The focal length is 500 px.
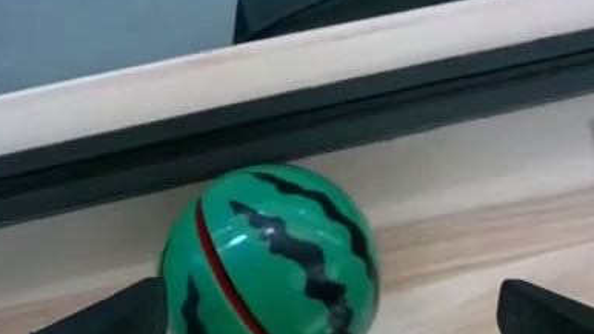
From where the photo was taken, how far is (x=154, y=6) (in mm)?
909

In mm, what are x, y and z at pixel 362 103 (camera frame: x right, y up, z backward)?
(22, 21, -170)

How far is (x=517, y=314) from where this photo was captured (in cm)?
9.8

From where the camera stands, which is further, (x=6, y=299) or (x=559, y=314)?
(x=6, y=299)

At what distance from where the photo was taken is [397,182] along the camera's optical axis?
0.595ft

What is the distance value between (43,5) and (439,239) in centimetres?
92.3

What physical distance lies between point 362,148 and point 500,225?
5.9 cm

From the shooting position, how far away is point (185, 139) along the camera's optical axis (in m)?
0.164

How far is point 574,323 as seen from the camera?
81mm

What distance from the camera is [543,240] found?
18.4cm

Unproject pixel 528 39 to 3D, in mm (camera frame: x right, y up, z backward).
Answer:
(83, 46, -185)

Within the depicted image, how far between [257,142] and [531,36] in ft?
0.350

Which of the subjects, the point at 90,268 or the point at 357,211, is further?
the point at 90,268

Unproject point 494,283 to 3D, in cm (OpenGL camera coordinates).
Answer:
(7.3, -4.3, -18.0)

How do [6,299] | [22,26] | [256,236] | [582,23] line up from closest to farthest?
[256,236], [6,299], [582,23], [22,26]

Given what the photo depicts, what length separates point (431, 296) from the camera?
0.584 ft

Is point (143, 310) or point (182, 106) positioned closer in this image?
point (143, 310)

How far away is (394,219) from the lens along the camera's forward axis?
7.08 inches

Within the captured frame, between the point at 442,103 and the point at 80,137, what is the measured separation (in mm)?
125

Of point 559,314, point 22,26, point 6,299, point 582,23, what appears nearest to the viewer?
point 559,314

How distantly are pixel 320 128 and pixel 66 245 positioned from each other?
0.096m

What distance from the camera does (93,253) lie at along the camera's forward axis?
17.0 cm

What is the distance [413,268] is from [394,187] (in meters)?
0.030
